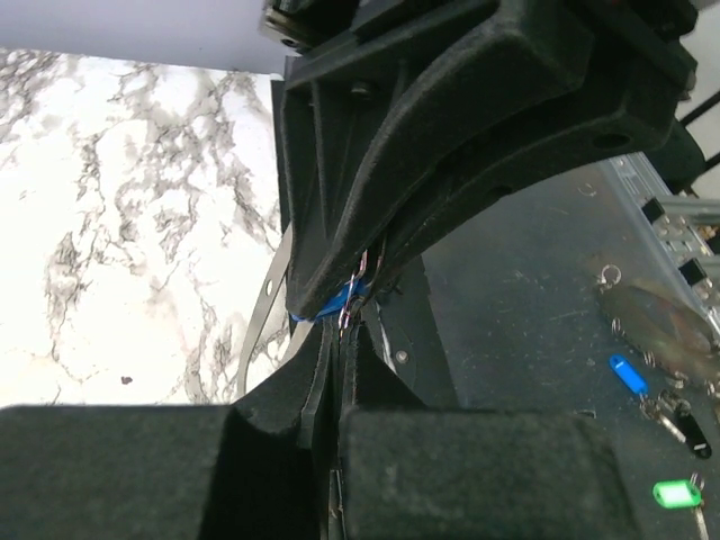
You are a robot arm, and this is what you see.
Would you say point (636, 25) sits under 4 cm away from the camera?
No.

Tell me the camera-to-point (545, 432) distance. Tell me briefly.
In this image, the depth of point (545, 432) is roughly 3.3 cm.

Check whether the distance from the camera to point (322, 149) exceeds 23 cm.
No.

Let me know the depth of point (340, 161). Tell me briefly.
The depth of point (340, 161) is 13.6 cm.

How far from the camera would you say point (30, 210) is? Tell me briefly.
Relative to the camera, point (30, 210) sits at a depth of 43.2 cm.

